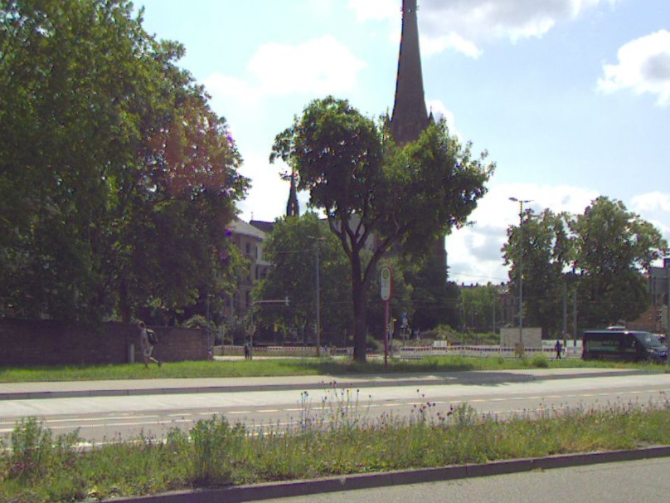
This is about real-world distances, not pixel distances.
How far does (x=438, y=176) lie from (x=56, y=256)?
17485 mm

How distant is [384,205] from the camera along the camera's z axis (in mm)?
33562

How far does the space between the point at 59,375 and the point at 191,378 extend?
3779mm

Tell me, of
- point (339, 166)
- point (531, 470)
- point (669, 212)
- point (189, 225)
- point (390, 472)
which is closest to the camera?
point (390, 472)

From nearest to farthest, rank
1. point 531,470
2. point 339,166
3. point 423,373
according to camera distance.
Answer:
1. point 531,470
2. point 423,373
3. point 339,166

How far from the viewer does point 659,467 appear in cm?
916

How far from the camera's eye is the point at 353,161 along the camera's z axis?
36.3 m

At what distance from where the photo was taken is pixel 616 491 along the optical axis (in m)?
7.70

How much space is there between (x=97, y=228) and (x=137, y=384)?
87.2ft

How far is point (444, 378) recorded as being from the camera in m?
26.8

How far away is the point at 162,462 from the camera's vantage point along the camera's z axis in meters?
7.28

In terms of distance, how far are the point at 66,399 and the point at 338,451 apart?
10922 mm

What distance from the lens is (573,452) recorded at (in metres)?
9.58

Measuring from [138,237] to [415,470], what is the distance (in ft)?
114

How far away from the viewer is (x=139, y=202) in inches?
1699

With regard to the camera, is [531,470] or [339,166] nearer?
[531,470]

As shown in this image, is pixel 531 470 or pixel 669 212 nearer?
pixel 531 470

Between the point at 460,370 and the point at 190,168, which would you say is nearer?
the point at 460,370

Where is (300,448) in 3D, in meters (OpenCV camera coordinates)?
(-0.33, 1.79, 7.62)

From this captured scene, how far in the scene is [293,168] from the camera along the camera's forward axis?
122 ft

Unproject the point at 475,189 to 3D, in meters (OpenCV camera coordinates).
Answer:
(5.54, -2.35, 34.50)

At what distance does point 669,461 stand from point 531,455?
1707 mm

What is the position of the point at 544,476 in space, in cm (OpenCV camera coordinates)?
(207, 217, 839)
